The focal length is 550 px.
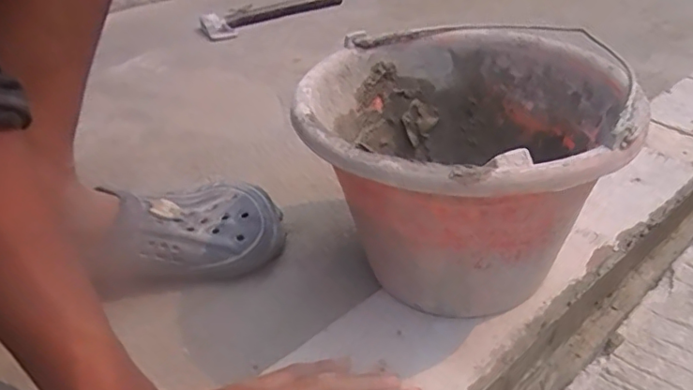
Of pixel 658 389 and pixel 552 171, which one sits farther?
pixel 658 389

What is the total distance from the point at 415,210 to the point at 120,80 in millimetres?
660

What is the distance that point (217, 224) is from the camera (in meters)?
0.49

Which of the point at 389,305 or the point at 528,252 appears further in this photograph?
the point at 389,305

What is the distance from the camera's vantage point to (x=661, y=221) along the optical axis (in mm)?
488

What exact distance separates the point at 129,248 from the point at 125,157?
0.25 meters

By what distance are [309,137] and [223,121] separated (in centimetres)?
42.1

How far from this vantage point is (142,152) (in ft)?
2.27

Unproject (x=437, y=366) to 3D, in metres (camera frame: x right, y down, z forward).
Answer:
(0.066, 0.123, 0.377)

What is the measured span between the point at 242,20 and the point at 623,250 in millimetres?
803

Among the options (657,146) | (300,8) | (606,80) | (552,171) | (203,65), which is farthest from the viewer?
(300,8)

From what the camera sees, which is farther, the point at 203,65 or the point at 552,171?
the point at 203,65

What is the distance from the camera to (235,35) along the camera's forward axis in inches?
38.99

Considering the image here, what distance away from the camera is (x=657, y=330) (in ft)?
1.33

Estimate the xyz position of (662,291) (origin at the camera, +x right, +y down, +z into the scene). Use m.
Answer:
(0.278, 0.084, 0.443)

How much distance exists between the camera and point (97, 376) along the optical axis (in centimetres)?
31.8

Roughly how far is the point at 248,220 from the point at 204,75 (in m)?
0.44

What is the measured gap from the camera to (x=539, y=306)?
0.42m

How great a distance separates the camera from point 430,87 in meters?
0.50

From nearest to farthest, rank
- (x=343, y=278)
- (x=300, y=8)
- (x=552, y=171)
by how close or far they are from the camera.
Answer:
1. (x=552, y=171)
2. (x=343, y=278)
3. (x=300, y=8)

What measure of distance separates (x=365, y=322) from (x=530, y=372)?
14.0cm

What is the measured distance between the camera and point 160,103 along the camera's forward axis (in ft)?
2.63

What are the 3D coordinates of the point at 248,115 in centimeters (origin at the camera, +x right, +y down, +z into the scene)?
(-12.4, -10.1, 75.0)
